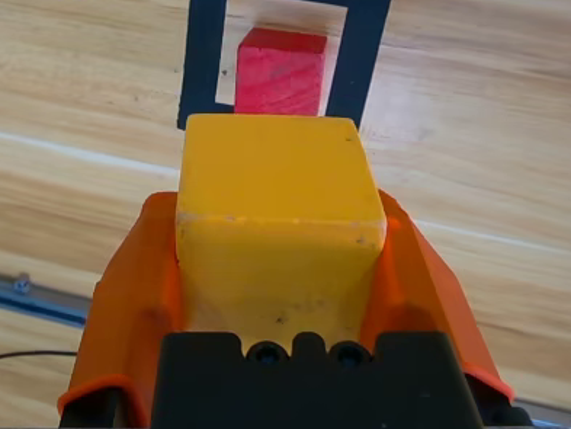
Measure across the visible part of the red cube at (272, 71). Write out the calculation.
Physical size ≈ 4.0 cm
Endpoints: (237, 69), (323, 75)
Size in the image = √((323 - 237)² + (75 - 69)²) = 86 px
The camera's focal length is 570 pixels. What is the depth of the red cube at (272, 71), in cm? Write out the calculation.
Depth = focal length × physical size / size in the image = 570 × 4.0 / 86 = 26.5 cm
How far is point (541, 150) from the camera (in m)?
0.298
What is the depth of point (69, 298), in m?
0.403
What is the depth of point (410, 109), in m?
0.302
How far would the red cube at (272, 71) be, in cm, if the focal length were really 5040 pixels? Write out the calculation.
Depth = focal length × physical size / size in the image = 5040 × 4.0 / 86 = 234.4 cm
